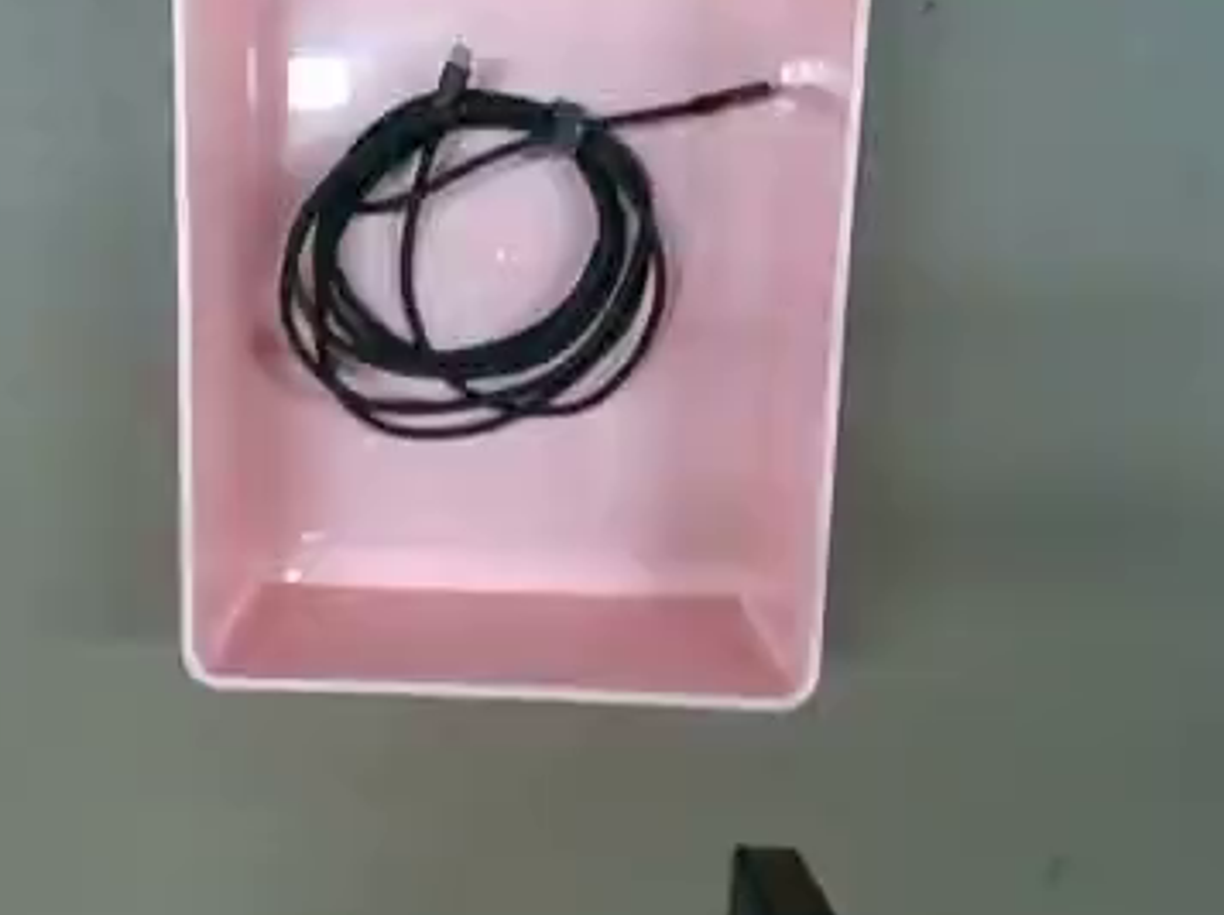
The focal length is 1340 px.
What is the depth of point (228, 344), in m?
0.53
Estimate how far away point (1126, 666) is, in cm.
59.6
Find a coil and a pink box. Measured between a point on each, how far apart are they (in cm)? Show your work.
Coil: at (478, 245), depth ≈ 57.8 cm
Pink box: at (498, 632), depth ≈ 56.6 cm
Offset in the image plane ≈ 16.7 cm
Depth offset = 57.8 - 56.6 = 1.2 cm
Straight-line distance = √(offset in the image plane² + depth offset²) = √(16.7² + 1.2²) = 16.7 cm
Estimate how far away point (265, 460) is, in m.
0.59
